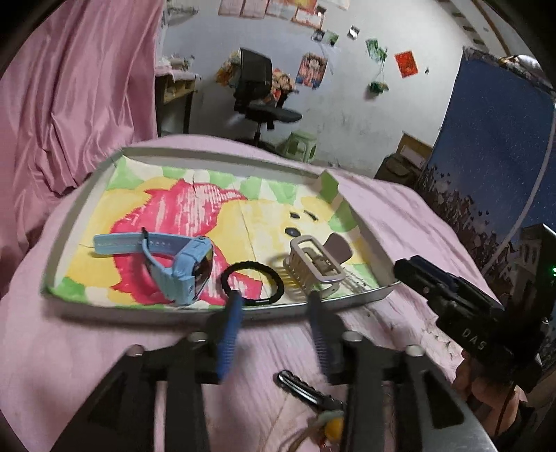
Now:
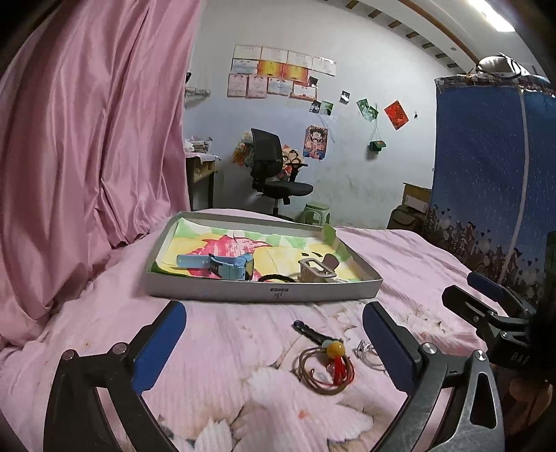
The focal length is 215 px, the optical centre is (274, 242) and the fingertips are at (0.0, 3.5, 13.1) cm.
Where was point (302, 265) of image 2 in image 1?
[293, 250]
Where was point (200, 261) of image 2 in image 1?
[130, 243]
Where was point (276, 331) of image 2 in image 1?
[249, 398]
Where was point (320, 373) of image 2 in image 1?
out of view
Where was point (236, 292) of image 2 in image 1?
[181, 319]
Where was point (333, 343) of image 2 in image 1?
[334, 418]
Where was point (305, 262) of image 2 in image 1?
[300, 247]
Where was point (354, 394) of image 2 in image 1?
out of view
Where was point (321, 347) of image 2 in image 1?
[317, 420]
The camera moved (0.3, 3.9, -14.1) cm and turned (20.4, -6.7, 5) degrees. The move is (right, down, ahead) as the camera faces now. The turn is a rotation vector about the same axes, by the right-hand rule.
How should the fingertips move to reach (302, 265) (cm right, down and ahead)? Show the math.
In image 1: (293, 250)
Lens distortion: small
Corrected for the turn = (293, 250) rotated by (-20.4, 6.7, -5) degrees = (326, 329)
Shift in y = 329 - 265 = 64 px
Pixels from centre = 329 - 242 = 87 px
Depth = (focal length * move down - pixels from centre * move ahead) / shift = (215 * 3.9 - 87 * (-14.1)) / 64 = (838.5 - (-1226.7)) / 64 = 2065.2 / 64 = 32.3 cm
Right of the camera = (x - centre x) * depth / focal length = (302 - 274) * 32.3 / 215 = 4.2 cm
Down from the camera = (y - centre y) * depth / focal length = (265 - 242) * 32.3 / 215 = 3.5 cm
From the fingertips = (right, down, depth) - fingertips = (4.2, 3.5, 32.3) - (0.0, 3.5, 13.1) = (4.2, 0.0, 19.2) cm
Between the fingers? no
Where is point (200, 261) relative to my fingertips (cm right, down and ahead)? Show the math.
In image 1: (130, 243)
Lens distortion: significant, but it mostly cancels in the depth
Corrected for the turn = (130, 243) rotated by (-20.4, 6.7, -5) degrees = (159, 332)
Shift in y = 332 - 261 = 71 px
Pixels from centre = 332 - 242 = 90 px
Depth = (focal length * move down - pixels from centre * move ahead) / shift = (215 * 3.9 - 90 * (-14.1)) / 71 = (838.5 - (-1269)) / 71 = 2107.5 / 71 = 29.7 cm
Right of the camera ≈ -10.8 cm
Down from the camera ≈ 2.8 cm
From the fingertips = (right, down, depth) - fingertips = (-10.8, 2.8, 29.7) - (0.0, 3.5, 13.1) = (-10.8, -0.7, 16.6) cm
Between the fingers? no
